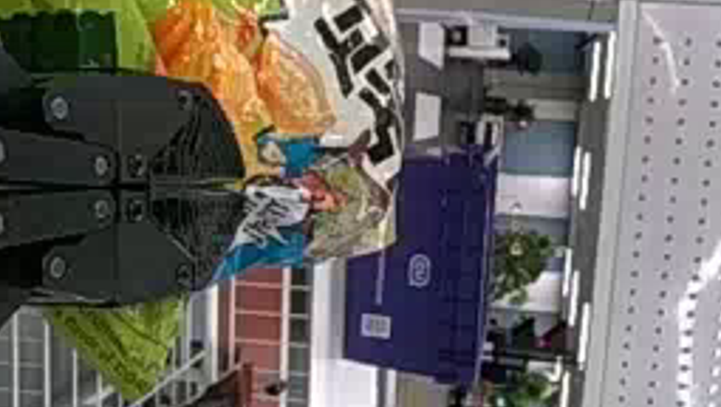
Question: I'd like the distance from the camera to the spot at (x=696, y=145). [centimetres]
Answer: Roughly 46.6 centimetres

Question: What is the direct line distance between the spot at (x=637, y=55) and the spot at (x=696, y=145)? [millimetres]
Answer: Roughly 89 millimetres

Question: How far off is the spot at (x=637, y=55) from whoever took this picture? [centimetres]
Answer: Roughly 46.6 centimetres

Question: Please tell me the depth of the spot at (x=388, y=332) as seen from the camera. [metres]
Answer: Roughly 1.443 metres

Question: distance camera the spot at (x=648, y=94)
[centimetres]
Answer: Roughly 46.9 centimetres

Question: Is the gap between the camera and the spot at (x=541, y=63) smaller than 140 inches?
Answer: No

